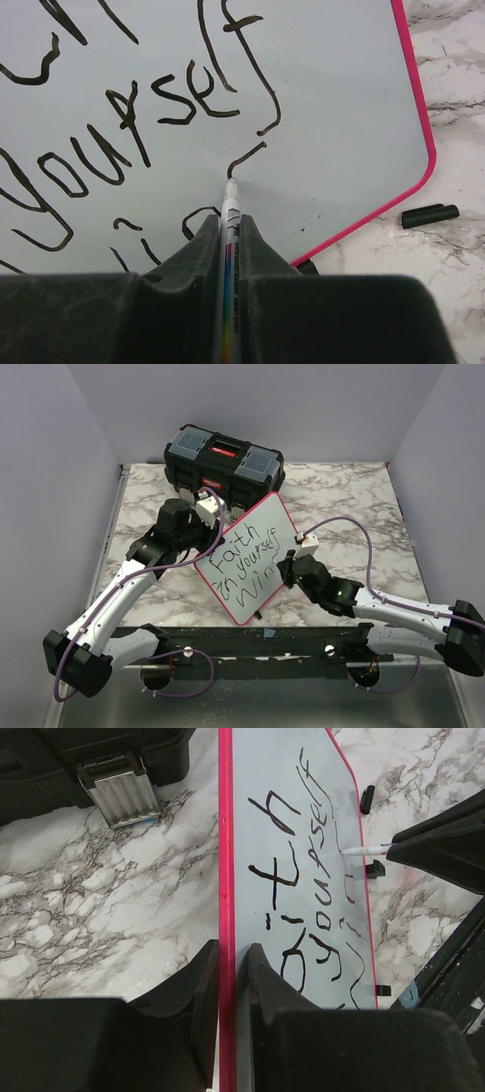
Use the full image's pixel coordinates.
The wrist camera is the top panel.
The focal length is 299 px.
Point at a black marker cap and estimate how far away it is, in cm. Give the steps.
Pixel: (429, 216)
Endpoints: (401, 221), (457, 208)
Apparent size = √((457 − 401)² + (221 − 208)²) = 57 px
Actual size ≈ 4.2 cm
Distance = focal length × actual size / apparent size = 299 × 4.2 / 57 = 22.0 cm
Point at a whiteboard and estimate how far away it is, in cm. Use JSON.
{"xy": [341, 83], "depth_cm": 17.2}
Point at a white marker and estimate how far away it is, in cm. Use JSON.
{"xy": [229, 209], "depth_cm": 15.6}
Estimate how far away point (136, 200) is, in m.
0.182
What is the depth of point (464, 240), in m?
0.230
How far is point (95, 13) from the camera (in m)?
0.132
